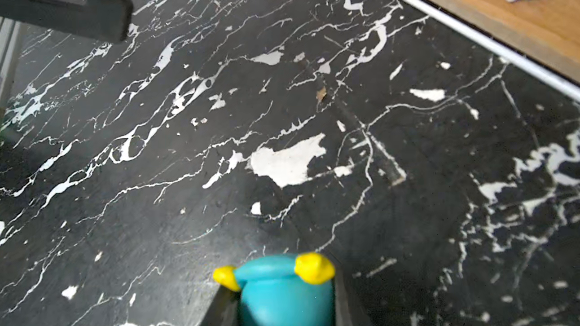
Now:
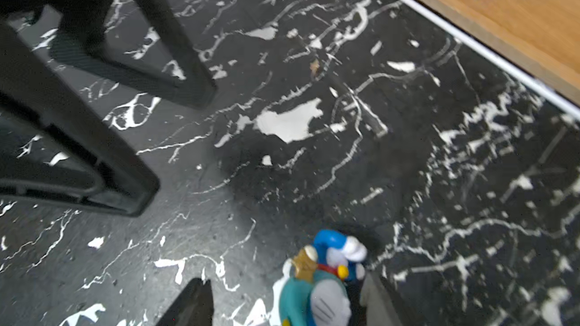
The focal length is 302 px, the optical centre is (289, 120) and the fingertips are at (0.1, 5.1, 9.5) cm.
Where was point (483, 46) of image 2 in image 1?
[541, 67]
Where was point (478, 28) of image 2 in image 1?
[532, 44]
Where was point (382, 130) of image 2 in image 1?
[399, 177]
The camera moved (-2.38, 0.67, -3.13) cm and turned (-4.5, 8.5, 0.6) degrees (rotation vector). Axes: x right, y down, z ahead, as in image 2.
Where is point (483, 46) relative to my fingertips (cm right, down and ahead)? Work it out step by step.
Match in image 1: (541, 67)
Lens distortion: small
With the camera's turn undone = (541, 67) rotated by (4.5, -8.5, -0.6) degrees = (476, 47)
Shift in x = 476 − 483 = -7 px, too small to triangulate
Depth ≈ 17.3 cm
Right of the camera ≈ 11.2 cm
Down from the camera ≈ -4.0 cm
Offset = (right, down, depth) − fingertips = (11.2, -4.0, 17.3) − (0.1, 5.1, 9.5) = (11.1, -9.1, 7.8) cm
Would the fingertips close on that exact spot? no
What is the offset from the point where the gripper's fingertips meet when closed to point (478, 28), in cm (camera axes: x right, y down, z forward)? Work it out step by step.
Match in image 1: (532, 44)
Lens distortion: small
With the camera's turn undone = (532, 44) rotated by (4.5, -8.5, -0.6) degrees = (469, 25)
Shift in x = 469 − 478 = -9 px, too small to triangulate
Depth ≈ 16.8 cm
Right of the camera ≈ 10.6 cm
Down from the camera ≈ -4.8 cm
Offset = (right, down, depth) − fingertips = (10.6, -4.8, 16.8) − (0.1, 5.1, 9.5) = (10.5, -9.9, 7.3) cm
Would the fingertips close on that exact spot? no
